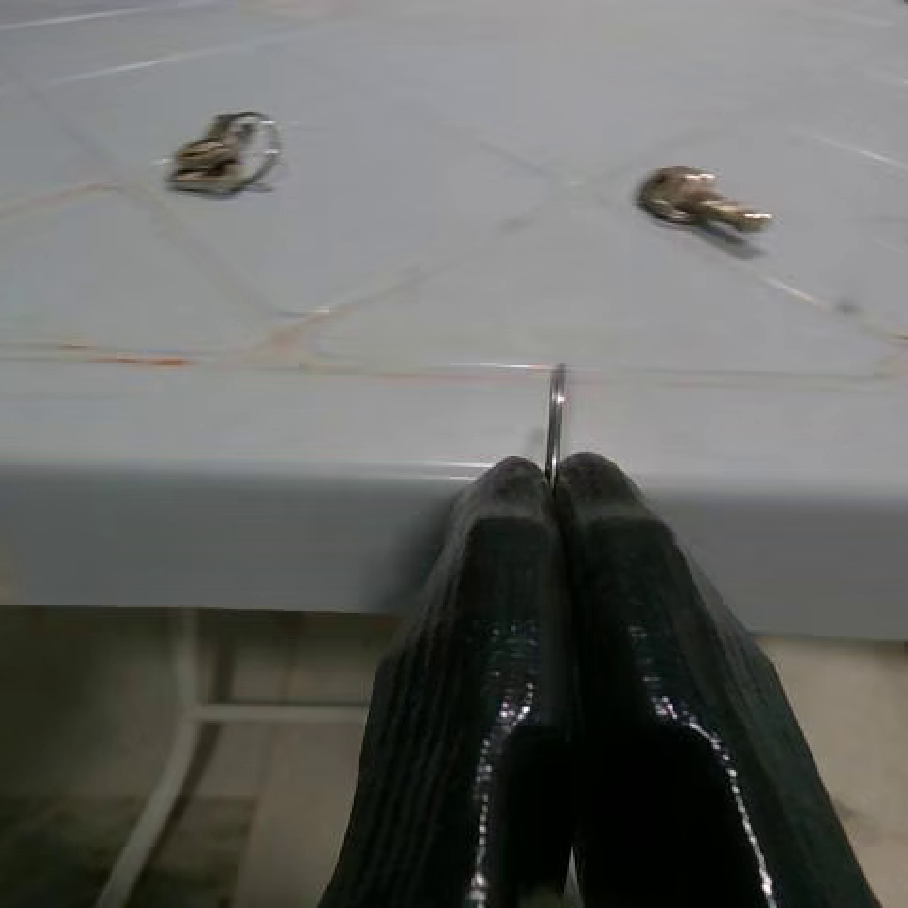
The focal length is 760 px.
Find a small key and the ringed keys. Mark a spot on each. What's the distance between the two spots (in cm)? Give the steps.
Small key: pixel (702, 199), depth: about 20.7 cm
Ringed keys: pixel (220, 156), depth: about 21.0 cm
Gap in the image plane: about 13.4 cm
Depth gap = 21.0 - 20.7 = 0.3 cm
Distance = sqrt(gap in the image plane^2 + depth gap^2) = sqrt(13.4^2 + 0.3^2) = 13.4 cm
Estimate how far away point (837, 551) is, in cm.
12.6
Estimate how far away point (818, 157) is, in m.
0.25
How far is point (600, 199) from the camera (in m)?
0.21
